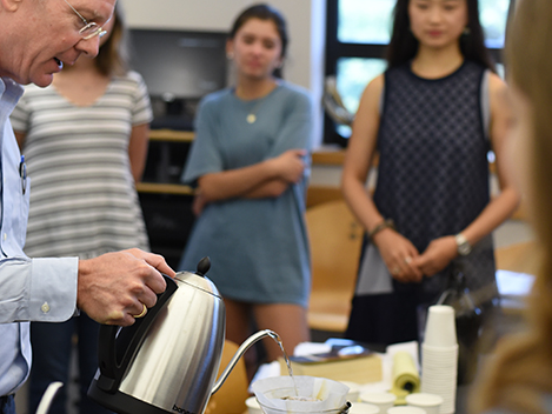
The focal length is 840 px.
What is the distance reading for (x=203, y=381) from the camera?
1274 millimetres

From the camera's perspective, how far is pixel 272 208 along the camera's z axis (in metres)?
2.87

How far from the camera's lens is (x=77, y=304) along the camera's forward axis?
1.40m

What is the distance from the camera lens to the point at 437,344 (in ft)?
5.97

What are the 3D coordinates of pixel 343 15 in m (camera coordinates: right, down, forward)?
(0.38, -1.07, 4.74)

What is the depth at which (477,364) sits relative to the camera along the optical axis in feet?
6.47

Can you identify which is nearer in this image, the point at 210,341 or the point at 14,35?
the point at 210,341

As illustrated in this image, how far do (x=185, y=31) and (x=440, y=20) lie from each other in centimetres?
225

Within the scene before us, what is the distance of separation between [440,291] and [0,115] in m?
1.32

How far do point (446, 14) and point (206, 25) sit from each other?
221cm

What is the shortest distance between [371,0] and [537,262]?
4243 mm

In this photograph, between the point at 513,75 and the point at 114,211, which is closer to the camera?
the point at 513,75

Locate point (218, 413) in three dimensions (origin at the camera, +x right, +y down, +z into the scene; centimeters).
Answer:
(-12, 45, 181)

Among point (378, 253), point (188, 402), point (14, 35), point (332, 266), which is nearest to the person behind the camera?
point (188, 402)

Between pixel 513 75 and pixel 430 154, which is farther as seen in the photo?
pixel 430 154

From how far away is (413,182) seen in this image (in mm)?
2464

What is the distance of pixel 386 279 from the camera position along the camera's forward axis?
2.44m

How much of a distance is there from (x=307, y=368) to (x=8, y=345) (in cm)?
64

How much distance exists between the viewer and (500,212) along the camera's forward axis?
7.80 feet

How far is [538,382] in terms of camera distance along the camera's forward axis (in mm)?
576

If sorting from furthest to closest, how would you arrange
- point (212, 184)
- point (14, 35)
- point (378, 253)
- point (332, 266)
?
1. point (332, 266)
2. point (212, 184)
3. point (378, 253)
4. point (14, 35)

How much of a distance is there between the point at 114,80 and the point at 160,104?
1.71 metres

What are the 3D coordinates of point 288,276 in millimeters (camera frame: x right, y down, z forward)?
(44, 236, 2832)
